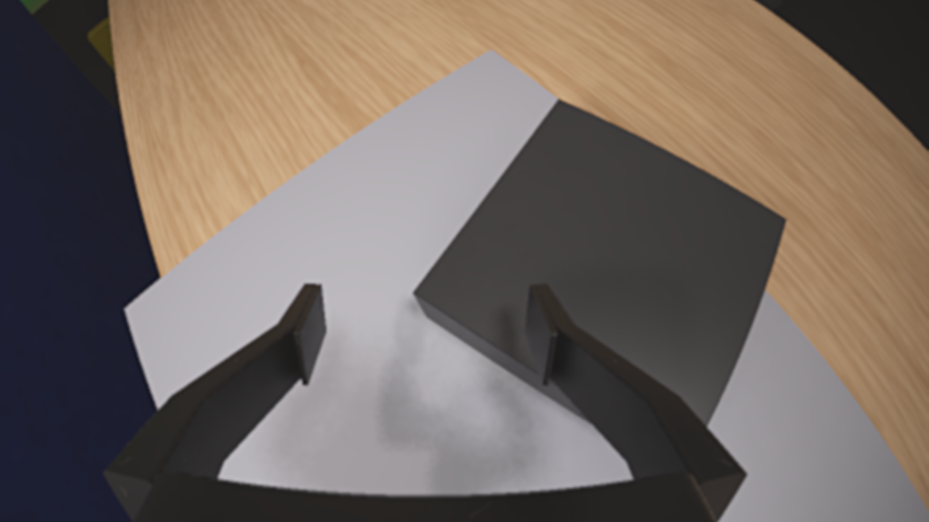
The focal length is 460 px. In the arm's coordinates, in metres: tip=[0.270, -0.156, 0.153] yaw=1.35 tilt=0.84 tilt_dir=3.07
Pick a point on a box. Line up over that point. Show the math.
Box: at (610, 258)
Going straight down, the gripper lands at: (454, 360)
Error right in the image ≈ 0.078 m
Error up in the image ≈ 0.034 m
Image right, in the arm's axes = (cos(yaw), sin(yaw)) = (cos(1.35), sin(1.35)) = (0.219, 0.976)
Image up, in the arm's axes = (-sin(yaw), cos(yaw)) = (-0.976, 0.219)
Move = error right × image right + error up × image up = 0.078 × (0.219, 0.976) + 0.034 × (-0.976, 0.219) = (-0.016, 0.084) m
New position = tip + move = (0.270, -0.156) + (-0.016, 0.084) = (0.254, -0.072) m
Length of the move = √((-0.016)² + 0.084²) = 0.086 m
Lined up before the move (within 0.02 m)? 0.086 ≥ 0.02, so no
